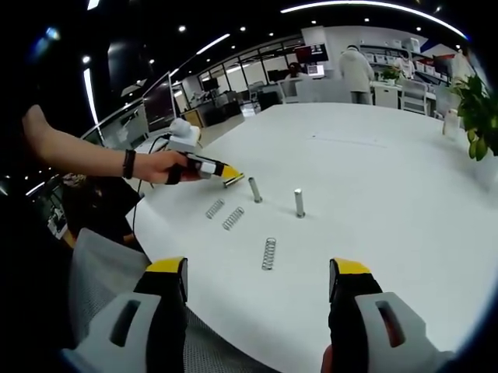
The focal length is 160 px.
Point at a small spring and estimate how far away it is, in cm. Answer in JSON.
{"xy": [216, 206], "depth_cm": 37.7}
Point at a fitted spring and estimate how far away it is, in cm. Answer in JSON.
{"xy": [232, 219], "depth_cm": 33.0}
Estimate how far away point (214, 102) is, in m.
4.608
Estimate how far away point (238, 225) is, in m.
0.313
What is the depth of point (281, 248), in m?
0.249
